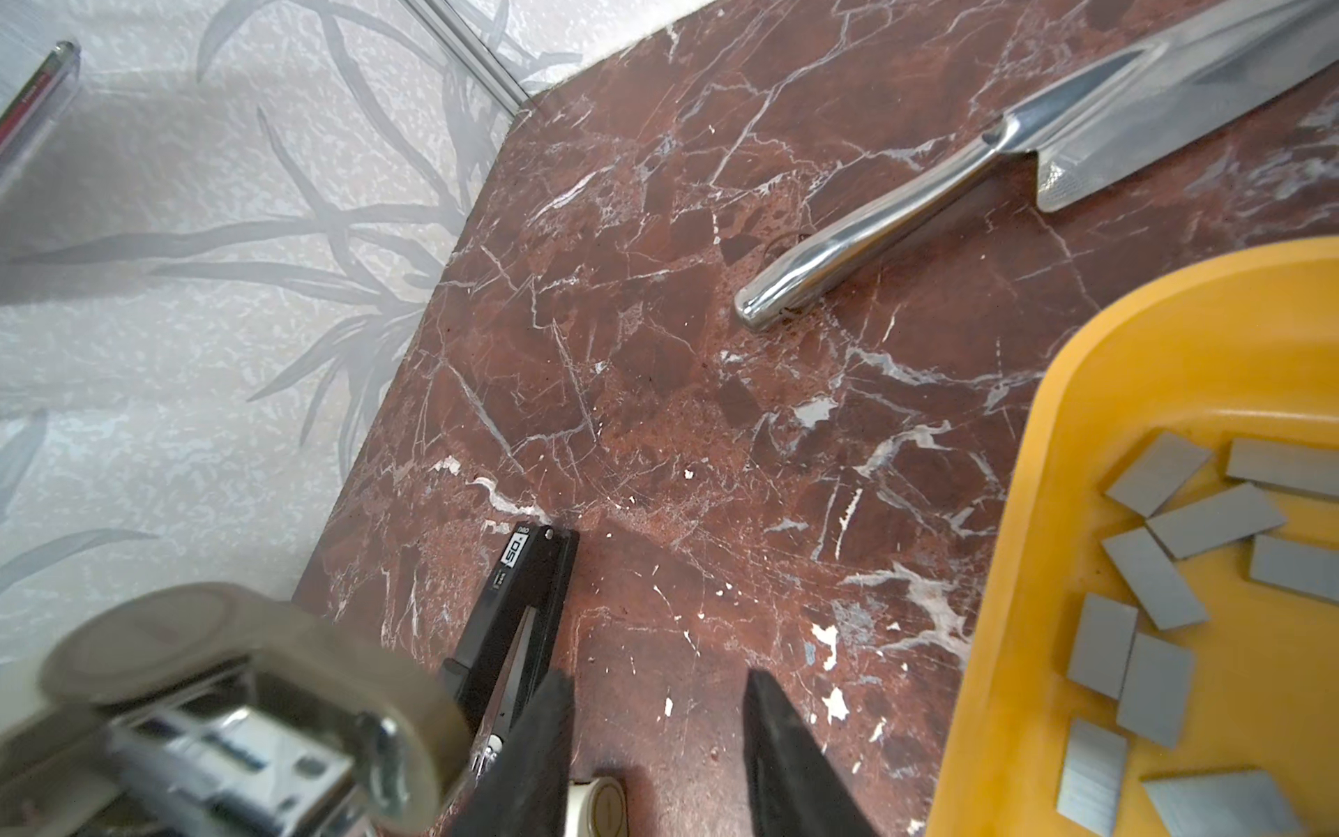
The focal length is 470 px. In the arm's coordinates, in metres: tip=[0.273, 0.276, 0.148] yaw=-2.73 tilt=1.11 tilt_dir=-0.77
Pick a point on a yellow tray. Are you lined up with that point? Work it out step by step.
Yellow tray: pixel (1050, 508)
Where the gripper would land if lowered straight down: (853, 693)
Error right in the picture ≈ 0.080 m
Error up in the picture ≈ 0.044 m
Picture right, in the arm's axes = (cos(yaw), sin(yaw)) = (cos(-2.73), sin(-2.73)) = (-0.916, -0.400)
Picture up, in the arm's axes = (-sin(yaw), cos(yaw)) = (0.400, -0.916)
Move = error right · picture right + error up · picture up = 0.080 · (-0.916, -0.400) + 0.044 · (0.400, -0.916) = (-0.056, -0.072) m
Goal = tip + move = (0.273, 0.276) + (-0.056, -0.072) = (0.217, 0.204) m
Length of the move = √((-0.056)² + (-0.072)²) = 0.091 m
Lined up (within 0.02 m)? 0.091 ≥ 0.02, so no
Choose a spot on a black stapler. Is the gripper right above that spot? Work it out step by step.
Black stapler: pixel (525, 616)
Where the gripper would land if lowered straight down: (853, 693)
Error right in the picture ≈ -0.181 m
Error up in the picture ≈ 0.042 m
Picture right, in the arm's axes = (cos(yaw), sin(yaw)) = (cos(-2.73), sin(-2.73)) = (-0.916, -0.400)
Picture up, in the arm's axes = (-sin(yaw), cos(yaw)) = (0.400, -0.916)
Move = error right · picture right + error up · picture up = -0.181 · (-0.916, -0.400) + 0.042 · (0.400, -0.916) = (0.183, 0.034) m
Goal = tip + move = (0.273, 0.276) + (0.183, 0.034) = (0.456, 0.310) m
Length of the move = √(0.183² + 0.034²) = 0.186 m
Lined up (within 0.02 m)? 0.186 ≥ 0.02, so no
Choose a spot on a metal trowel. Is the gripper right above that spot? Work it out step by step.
Metal trowel: pixel (942, 196)
Where the gripper would land if lowered straight down: (853, 693)
Error right in the picture ≈ 0.088 m
Error up in the picture ≈ 0.187 m
Picture right, in the arm's axes = (cos(yaw), sin(yaw)) = (cos(-2.73), sin(-2.73)) = (-0.916, -0.400)
Picture up, in the arm's axes = (-sin(yaw), cos(yaw)) = (0.400, -0.916)
Move = error right · picture right + error up · picture up = 0.088 · (-0.916, -0.400) + 0.187 · (0.400, -0.916) = (-0.006, -0.206) m
Goal = tip + move = (0.273, 0.276) + (-0.006, -0.206) = (0.267, 0.070) m
Length of the move = √((-0.006)² + (-0.206)²) = 0.206 m
Lined up (within 0.02 m)? 0.206 ≥ 0.02, so no
